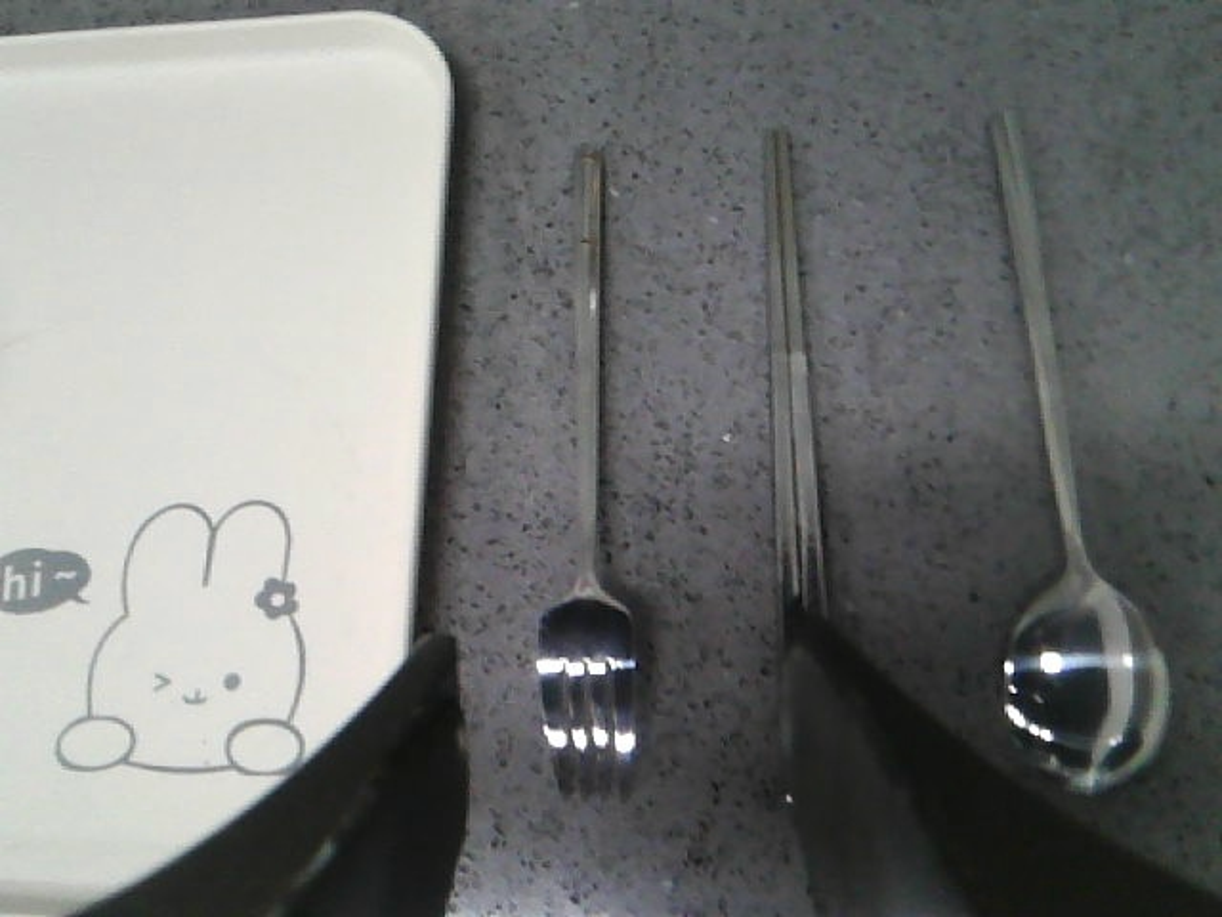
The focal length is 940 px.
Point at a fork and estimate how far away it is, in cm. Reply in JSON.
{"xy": [587, 658], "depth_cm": 22.8}
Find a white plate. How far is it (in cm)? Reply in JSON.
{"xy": [222, 190], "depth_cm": 30.2}
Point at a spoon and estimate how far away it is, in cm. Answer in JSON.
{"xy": [1089, 692], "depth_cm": 22.5}
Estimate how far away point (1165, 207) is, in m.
0.265
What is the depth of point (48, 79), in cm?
32.2
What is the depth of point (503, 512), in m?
0.258
